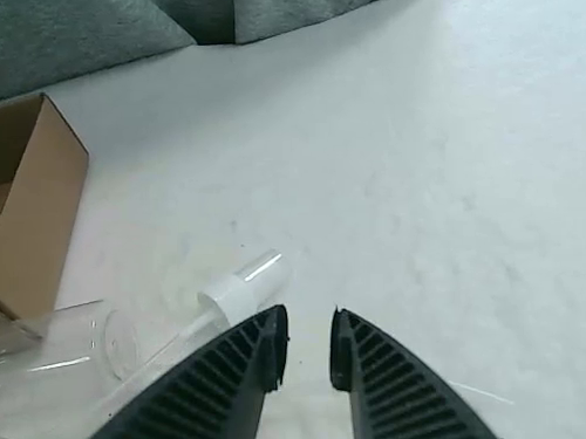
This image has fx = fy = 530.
Can you tell how far the spot at (x=413, y=32) is from the camera? Tell me briefly.
Answer: Around 15.6 inches.
Pick the nearer of the spot at (x=578, y=27) and the spot at (x=114, y=84). Tell me briefly.
Answer: Looks like the spot at (x=578, y=27).
Can you tell how far the spot at (x=121, y=427) is from the camera? Tell me briefly.
Answer: I'd estimate 3.5 inches.
Can you estimate how far the spot at (x=516, y=200) is from the spot at (x=413, y=32)? Tell me briefly.
Answer: Just about 7.6 inches.
Tell me the distance from the viewpoint to the spot at (x=444, y=145). Tell me briefly.
Answer: The depth is 11.8 inches.
Estimate the extra distance from the camera to the spot at (x=516, y=200) compared with the spot at (x=279, y=412). Tell me briefly.
Answer: About 1.9 inches further away.
